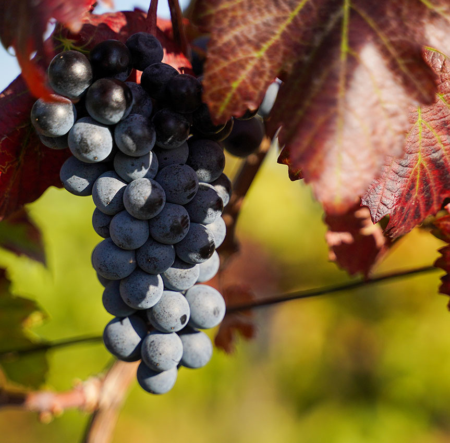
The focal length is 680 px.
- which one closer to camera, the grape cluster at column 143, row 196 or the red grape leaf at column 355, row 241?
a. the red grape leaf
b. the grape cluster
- b
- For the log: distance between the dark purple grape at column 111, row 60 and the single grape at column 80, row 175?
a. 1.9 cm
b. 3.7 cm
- b
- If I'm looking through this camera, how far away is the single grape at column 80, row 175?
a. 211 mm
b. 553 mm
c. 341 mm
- a
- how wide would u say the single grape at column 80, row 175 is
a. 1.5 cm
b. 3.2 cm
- a
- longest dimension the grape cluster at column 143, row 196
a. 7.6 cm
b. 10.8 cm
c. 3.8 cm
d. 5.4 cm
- b
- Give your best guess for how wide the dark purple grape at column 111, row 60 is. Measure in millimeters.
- 13 mm
